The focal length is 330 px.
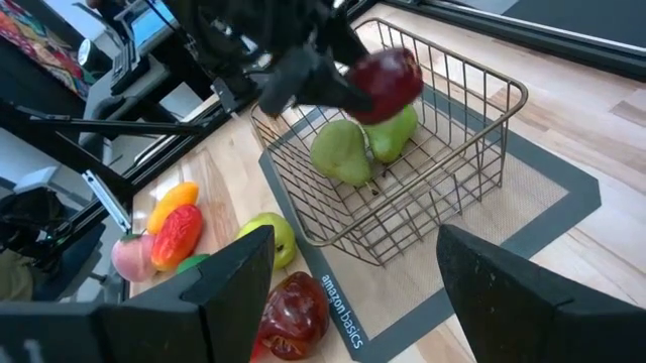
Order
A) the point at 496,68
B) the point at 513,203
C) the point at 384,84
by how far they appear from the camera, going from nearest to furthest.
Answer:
the point at 384,84
the point at 513,203
the point at 496,68

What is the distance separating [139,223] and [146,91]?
0.562m

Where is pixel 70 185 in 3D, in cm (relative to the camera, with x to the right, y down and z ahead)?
(-127.1, -0.9, 159.0)

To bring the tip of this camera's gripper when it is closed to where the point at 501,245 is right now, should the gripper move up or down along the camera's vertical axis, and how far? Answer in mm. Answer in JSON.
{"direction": "down", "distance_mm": 39}

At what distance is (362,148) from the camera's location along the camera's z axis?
0.429m

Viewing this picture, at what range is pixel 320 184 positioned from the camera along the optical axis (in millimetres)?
482

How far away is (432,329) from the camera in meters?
0.305

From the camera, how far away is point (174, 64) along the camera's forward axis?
1.052 metres

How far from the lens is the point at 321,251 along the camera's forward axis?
1.359 ft

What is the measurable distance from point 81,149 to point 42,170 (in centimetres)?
112.3

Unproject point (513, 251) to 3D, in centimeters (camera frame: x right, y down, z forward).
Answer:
(17.4, 6.2, 31.0)

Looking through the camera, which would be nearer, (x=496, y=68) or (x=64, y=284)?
(x=496, y=68)

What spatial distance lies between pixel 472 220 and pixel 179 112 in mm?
1071

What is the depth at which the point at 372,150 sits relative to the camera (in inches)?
17.15

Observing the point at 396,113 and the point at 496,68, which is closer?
the point at 396,113

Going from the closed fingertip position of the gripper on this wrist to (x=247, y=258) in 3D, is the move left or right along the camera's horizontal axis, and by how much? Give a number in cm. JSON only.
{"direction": "left", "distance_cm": 3.0}

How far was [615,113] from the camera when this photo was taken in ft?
1.114

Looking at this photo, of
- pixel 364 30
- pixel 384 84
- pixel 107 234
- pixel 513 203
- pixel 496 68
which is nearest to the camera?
pixel 384 84

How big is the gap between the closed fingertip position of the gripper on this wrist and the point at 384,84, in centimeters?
23.3

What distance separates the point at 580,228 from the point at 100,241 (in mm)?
1793

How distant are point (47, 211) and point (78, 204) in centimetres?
25.2

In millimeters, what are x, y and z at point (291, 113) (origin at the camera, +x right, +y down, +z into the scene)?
(-75, -143, 640)

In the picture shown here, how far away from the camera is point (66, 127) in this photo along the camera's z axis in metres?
0.655

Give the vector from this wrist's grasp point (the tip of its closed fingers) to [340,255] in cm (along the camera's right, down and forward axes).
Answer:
(0.3, 6.5, 29.0)

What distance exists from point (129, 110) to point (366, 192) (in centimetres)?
94.3

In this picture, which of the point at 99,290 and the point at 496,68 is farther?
the point at 99,290

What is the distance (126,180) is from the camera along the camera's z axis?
0.758 m
